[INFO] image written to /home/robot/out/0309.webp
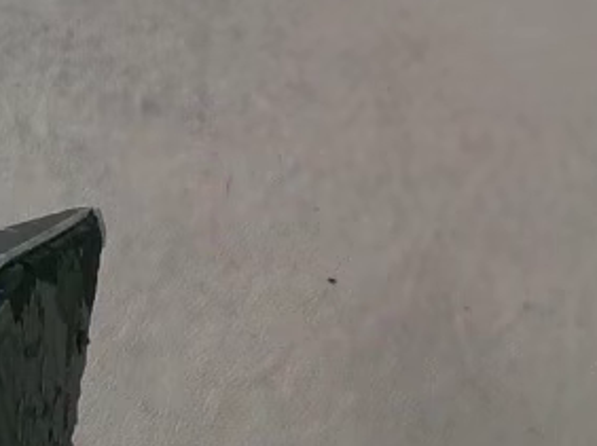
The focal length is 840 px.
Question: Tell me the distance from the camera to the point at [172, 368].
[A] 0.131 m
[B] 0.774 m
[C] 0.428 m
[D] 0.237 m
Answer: [A] 0.131 m

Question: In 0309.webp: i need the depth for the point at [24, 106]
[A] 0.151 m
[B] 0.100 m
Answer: [A] 0.151 m

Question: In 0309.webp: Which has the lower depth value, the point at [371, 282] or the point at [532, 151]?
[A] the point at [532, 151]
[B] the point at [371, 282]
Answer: [B] the point at [371, 282]

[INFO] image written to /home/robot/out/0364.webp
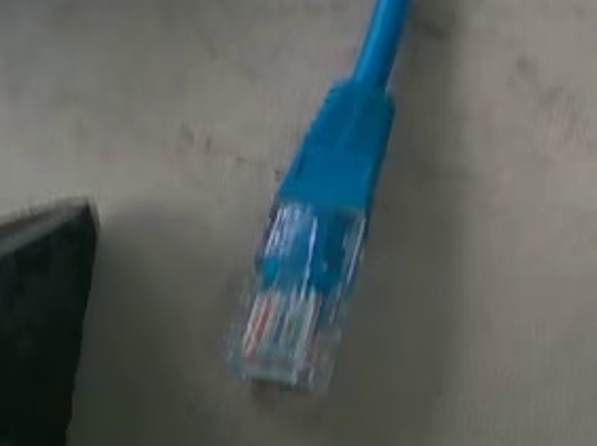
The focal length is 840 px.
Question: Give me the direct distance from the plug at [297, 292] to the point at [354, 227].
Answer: 0.010 m

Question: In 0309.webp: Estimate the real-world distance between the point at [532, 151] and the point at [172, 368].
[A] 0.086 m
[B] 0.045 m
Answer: [A] 0.086 m

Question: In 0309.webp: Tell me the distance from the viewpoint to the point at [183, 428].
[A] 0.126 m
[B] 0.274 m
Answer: [A] 0.126 m

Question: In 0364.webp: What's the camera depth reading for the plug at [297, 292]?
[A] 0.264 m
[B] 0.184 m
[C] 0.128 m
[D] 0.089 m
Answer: [D] 0.089 m

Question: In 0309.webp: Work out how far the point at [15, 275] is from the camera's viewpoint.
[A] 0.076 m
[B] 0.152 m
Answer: [A] 0.076 m

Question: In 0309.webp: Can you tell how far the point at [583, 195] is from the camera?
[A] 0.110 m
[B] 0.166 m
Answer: [B] 0.166 m

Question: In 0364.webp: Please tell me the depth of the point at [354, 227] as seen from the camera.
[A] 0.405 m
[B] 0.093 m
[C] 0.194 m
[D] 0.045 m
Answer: [B] 0.093 m

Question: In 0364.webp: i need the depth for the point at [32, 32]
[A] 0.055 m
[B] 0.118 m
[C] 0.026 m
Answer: [B] 0.118 m

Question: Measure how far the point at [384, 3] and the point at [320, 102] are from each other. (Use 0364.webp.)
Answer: 0.019 m

